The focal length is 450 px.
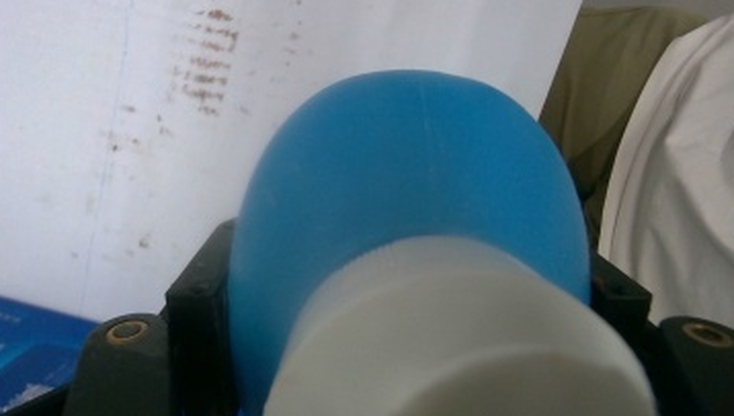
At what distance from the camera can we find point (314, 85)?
1.056 ft

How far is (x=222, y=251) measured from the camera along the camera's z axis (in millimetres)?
103

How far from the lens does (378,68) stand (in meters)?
0.321

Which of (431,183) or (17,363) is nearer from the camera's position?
(431,183)

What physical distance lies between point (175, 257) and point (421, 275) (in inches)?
12.65

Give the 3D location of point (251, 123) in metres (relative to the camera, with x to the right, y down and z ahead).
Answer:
(-0.086, -0.062, 0.326)

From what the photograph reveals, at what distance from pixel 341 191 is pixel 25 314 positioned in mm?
372

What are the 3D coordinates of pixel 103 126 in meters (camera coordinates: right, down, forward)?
(-0.198, -0.062, 0.324)

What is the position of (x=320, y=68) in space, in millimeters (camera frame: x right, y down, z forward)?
(-34, -100, 320)

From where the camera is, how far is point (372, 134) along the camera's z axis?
0.092m

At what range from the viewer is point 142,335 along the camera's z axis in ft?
0.257

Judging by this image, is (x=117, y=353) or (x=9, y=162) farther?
(x=9, y=162)

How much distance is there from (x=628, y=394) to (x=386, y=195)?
4.8cm

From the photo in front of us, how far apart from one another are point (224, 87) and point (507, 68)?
0.204 meters

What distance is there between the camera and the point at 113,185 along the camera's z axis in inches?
13.07

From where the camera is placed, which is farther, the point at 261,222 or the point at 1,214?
the point at 1,214

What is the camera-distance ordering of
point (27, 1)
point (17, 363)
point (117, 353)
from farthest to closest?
point (27, 1)
point (17, 363)
point (117, 353)

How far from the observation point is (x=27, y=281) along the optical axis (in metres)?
0.344

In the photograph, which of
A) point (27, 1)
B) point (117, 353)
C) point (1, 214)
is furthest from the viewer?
point (1, 214)

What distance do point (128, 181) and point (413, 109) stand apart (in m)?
0.305

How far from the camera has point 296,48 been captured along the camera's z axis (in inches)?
12.47

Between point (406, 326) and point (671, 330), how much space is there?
0.056 metres

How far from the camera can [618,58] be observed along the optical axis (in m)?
0.421
